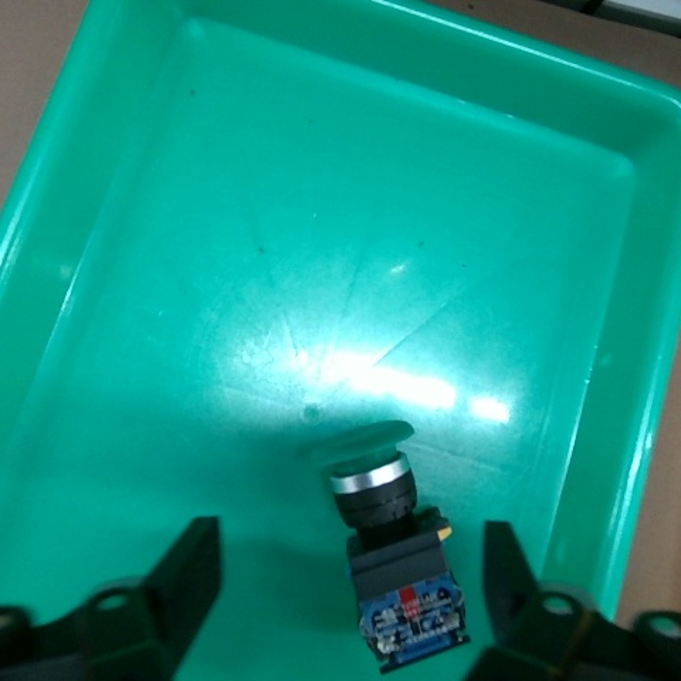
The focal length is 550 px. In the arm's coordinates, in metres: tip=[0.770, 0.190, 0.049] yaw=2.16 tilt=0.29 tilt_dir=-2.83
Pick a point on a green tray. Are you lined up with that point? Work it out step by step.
Green tray: at (295, 220)
Where the gripper would land: (354, 527)
Error right in the picture ≈ -0.024 m
Error up in the picture ≈ 0.119 m
Picture right, in the arm's axes = (cos(yaw), sin(yaw)) = (cos(2.16), sin(2.16)) = (-0.556, 0.831)
Picture up, in the arm's axes = (-sin(yaw), cos(yaw)) = (-0.831, -0.556)
Move = error right * picture right + error up * picture up = -0.024 * (-0.556, 0.831) + 0.119 * (-0.831, -0.556) = (-0.086, -0.086) m
Target = tip + move = (0.770, 0.190) + (-0.086, -0.086) = (0.684, 0.104) m
Distance to move = sqrt((-0.086)^2 + (-0.086)^2) = 0.122 m
Lined up (within 0.02 m)? 0.122 >= 0.02, so no
